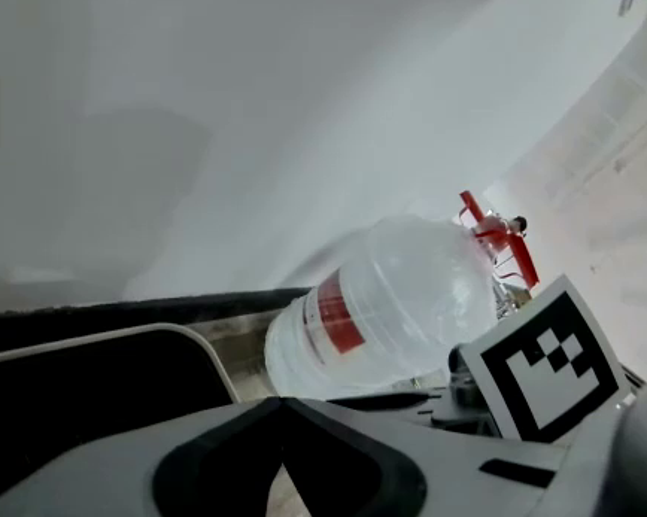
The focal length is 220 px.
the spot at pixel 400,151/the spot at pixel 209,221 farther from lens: The spot at pixel 400,151.
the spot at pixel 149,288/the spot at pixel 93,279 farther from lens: The spot at pixel 149,288.
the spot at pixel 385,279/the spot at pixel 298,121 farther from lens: The spot at pixel 385,279.
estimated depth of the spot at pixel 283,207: 279 millimeters.
